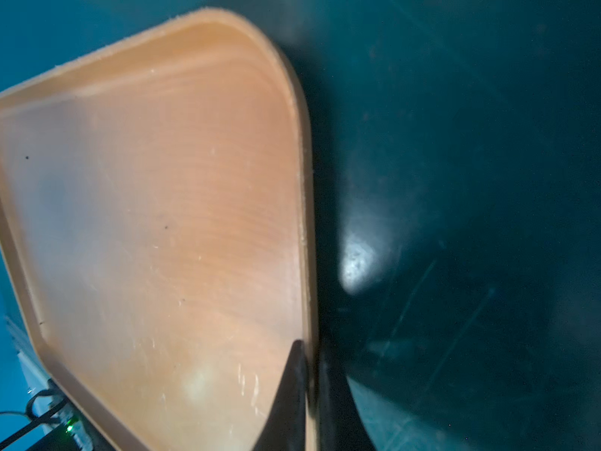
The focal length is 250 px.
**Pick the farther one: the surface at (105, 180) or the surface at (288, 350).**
surface at (105, 180)

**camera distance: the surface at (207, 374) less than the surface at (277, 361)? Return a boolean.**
False

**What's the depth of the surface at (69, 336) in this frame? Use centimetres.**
25.5

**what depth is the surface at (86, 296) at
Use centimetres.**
20.1

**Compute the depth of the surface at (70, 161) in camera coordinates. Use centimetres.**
15.7

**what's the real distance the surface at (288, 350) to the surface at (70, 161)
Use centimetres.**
16.9

